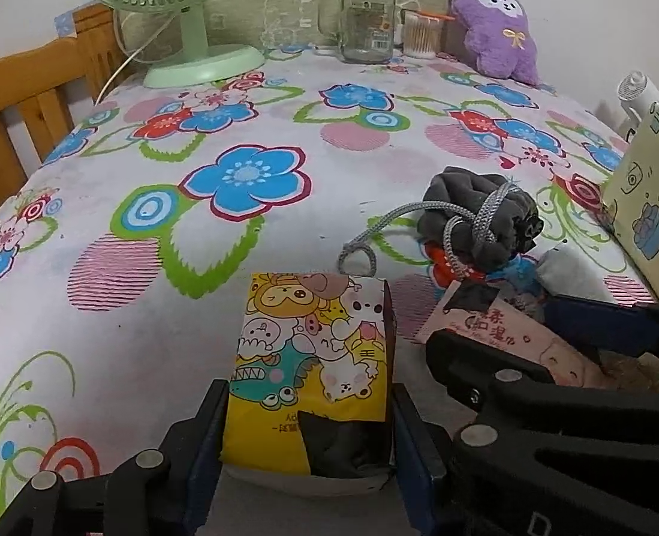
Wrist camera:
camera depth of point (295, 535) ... 91 millimeters
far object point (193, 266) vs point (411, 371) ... point (193, 266)
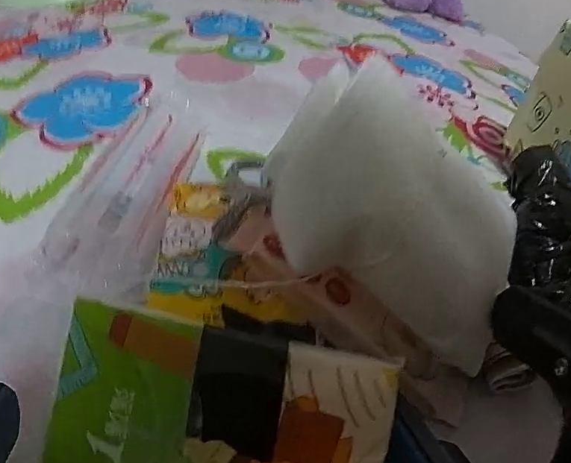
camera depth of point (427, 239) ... 120 millimeters
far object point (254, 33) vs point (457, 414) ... point (254, 33)
